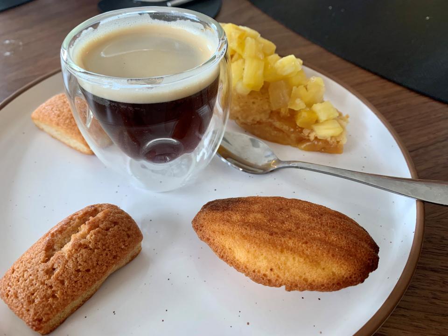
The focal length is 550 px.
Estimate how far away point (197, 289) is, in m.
0.210
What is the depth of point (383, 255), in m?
0.221
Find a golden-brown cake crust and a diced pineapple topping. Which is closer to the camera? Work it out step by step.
Golden-brown cake crust: at (287, 241), depth ≈ 20.3 cm
Diced pineapple topping: at (281, 83), depth ≈ 27.3 cm
Depths: 20.3 < 27.3
Answer: golden-brown cake crust
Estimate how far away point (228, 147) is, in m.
0.265
